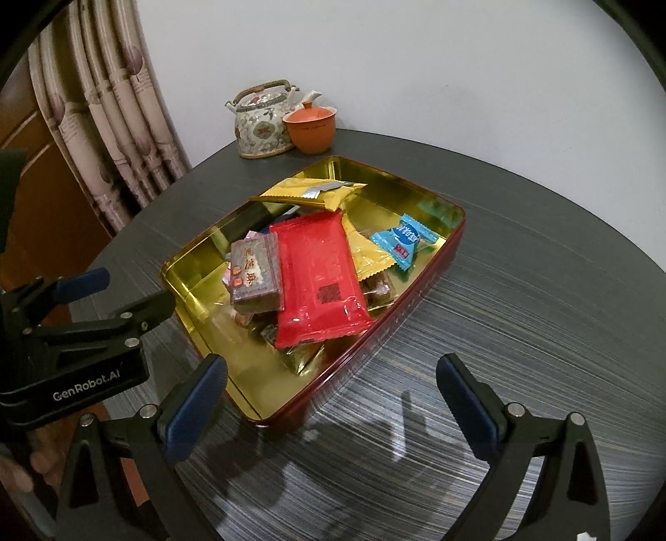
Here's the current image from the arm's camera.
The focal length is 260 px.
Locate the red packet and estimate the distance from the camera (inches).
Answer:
318,278, 6.7 inches
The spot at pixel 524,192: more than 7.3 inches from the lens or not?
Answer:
Yes.
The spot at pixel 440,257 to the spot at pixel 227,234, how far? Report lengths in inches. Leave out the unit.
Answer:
7.8
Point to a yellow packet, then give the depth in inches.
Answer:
316,193, 7.4 inches
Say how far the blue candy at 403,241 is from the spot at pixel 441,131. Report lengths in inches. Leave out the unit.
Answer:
11.5
